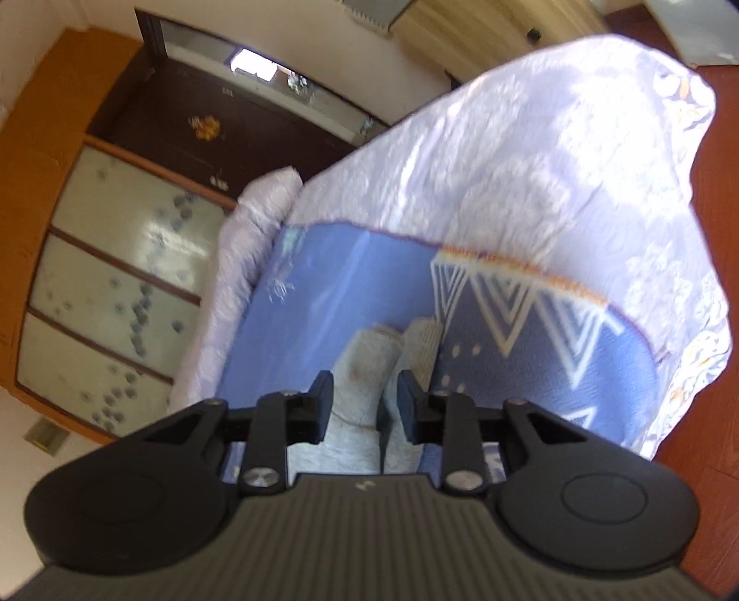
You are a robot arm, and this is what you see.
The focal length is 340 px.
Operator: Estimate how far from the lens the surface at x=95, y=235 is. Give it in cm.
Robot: 178.5 centimeters.
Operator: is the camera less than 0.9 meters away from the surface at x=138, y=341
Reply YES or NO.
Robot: NO
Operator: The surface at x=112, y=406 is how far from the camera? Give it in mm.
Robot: Roughly 1961 millimeters.
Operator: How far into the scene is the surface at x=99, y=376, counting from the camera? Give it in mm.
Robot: Roughly 1905 millimeters.
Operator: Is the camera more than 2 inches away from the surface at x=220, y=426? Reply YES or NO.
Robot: YES
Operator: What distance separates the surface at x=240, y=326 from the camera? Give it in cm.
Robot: It's 90.1 centimeters away.
